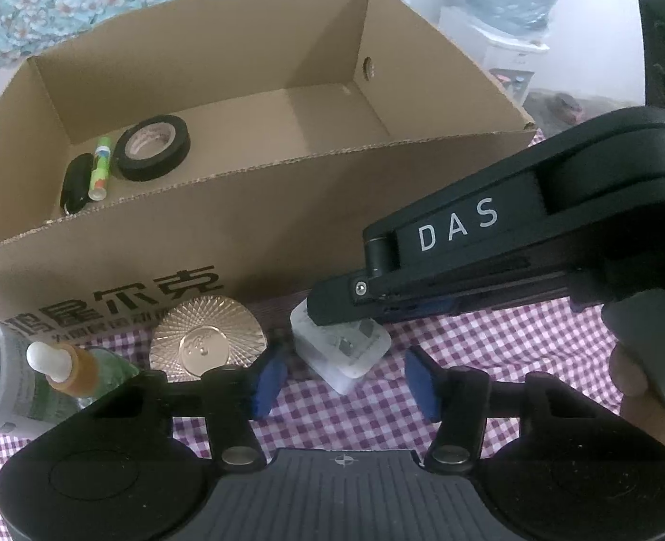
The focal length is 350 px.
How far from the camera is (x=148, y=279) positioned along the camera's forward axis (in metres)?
0.16

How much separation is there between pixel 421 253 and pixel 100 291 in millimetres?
152

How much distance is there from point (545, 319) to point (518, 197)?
0.641ft

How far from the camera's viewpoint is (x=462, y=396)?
0.273 ft

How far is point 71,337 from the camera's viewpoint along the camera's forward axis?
0.18 meters

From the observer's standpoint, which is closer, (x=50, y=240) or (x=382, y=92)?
(x=50, y=240)

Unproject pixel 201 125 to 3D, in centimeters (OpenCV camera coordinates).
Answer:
(-11.7, -12.8, 28.6)

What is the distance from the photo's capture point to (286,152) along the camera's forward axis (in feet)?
0.90

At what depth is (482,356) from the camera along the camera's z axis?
0.21 metres

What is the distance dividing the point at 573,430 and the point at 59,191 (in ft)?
1.19

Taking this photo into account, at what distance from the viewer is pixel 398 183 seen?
157 millimetres

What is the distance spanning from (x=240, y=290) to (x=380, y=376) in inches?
3.74

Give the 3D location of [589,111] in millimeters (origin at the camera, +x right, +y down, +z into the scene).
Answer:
(1242, -775, 1287)

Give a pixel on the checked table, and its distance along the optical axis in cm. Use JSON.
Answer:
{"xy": [511, 336], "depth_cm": 22.1}

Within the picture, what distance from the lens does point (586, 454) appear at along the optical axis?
5.2 cm

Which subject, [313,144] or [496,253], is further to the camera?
[313,144]

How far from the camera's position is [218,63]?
0.27 metres

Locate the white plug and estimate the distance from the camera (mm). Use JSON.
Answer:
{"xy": [345, 355], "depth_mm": 158}

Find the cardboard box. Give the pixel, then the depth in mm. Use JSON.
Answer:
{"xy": [250, 221], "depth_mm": 149}

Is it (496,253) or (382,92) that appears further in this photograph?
(382,92)
